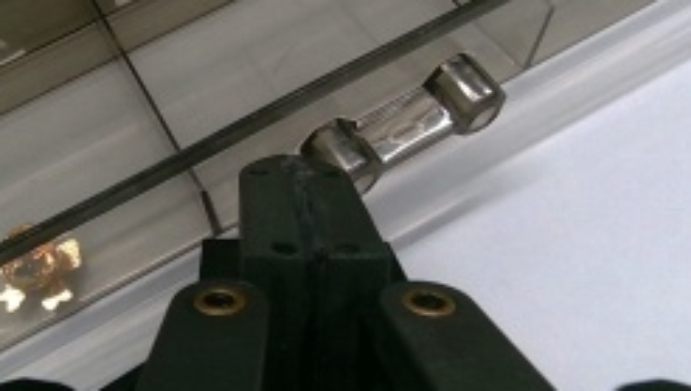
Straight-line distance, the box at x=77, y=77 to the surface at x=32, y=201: 3.2 centimetres.
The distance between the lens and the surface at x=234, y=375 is 5.7 centimetres.
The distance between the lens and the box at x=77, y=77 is 13.4 centimetres.
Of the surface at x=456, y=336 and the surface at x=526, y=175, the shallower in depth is the surface at x=456, y=336.
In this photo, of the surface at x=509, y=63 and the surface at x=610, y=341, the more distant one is the surface at x=509, y=63.
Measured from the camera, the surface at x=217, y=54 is 13.8 centimetres away.
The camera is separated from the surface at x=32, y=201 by 11.9 centimetres.
